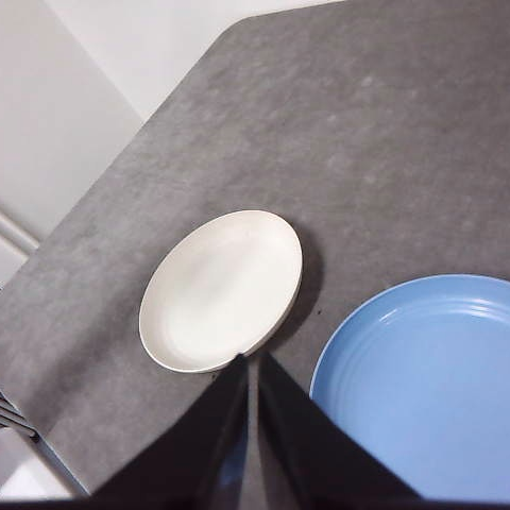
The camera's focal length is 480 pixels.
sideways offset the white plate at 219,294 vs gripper Left 34 millimetres
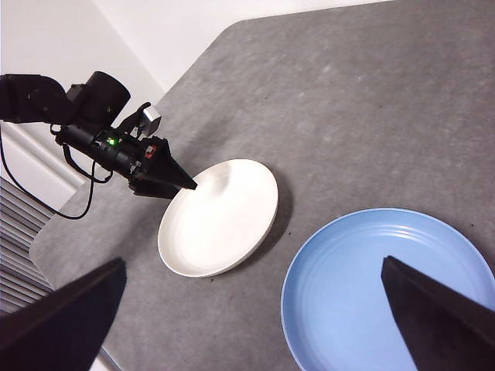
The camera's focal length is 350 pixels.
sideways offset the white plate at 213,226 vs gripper Left 59 millimetres
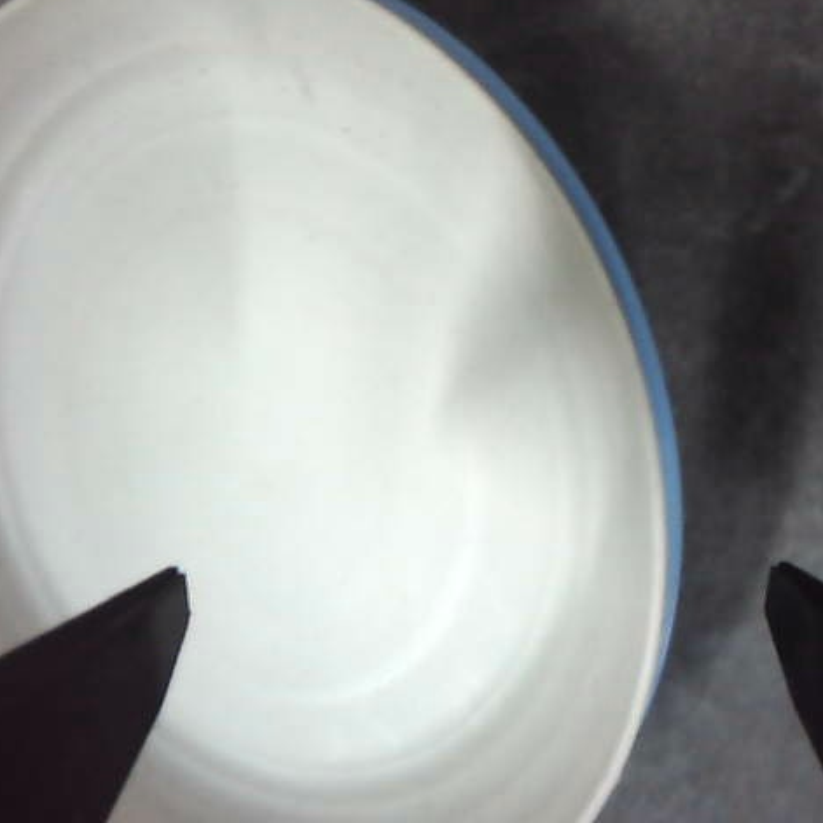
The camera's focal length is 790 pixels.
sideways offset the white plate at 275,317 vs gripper Left 47 millimetres
